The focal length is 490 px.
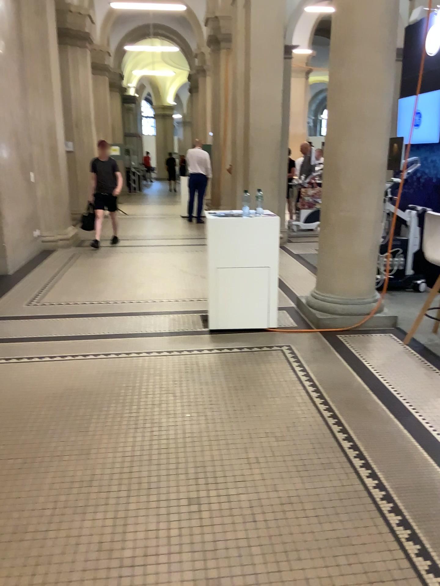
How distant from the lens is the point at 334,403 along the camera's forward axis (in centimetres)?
298

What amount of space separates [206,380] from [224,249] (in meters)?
1.21

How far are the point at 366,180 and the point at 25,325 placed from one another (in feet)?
10.3

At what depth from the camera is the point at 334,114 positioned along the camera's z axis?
13.1 ft

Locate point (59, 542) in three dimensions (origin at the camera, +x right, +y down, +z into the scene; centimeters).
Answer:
(-62, 99, 189)

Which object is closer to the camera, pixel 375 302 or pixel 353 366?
pixel 353 366

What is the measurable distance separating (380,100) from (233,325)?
7.11 ft

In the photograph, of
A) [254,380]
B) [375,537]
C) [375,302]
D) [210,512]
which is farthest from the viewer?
[375,302]

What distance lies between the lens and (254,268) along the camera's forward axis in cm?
409

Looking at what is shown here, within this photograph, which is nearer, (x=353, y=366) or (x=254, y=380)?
(x=254, y=380)

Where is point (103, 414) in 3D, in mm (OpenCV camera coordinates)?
(-671, 741, 2834)

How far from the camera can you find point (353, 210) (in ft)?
13.6

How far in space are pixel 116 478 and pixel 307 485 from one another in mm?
875

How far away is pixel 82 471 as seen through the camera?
2.32m

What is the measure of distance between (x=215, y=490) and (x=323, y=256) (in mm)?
2664

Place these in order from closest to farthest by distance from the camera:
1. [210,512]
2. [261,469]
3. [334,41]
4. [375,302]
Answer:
[210,512] → [261,469] → [334,41] → [375,302]

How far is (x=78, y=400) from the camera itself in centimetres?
299

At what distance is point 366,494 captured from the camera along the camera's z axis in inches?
84.9

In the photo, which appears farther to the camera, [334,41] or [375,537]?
[334,41]

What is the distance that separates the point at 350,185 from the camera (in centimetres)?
409

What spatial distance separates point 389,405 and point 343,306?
1.49 meters

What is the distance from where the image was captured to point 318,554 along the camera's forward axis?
6.04 ft

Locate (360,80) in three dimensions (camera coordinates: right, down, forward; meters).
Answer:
(1.12, -1.64, 3.88)
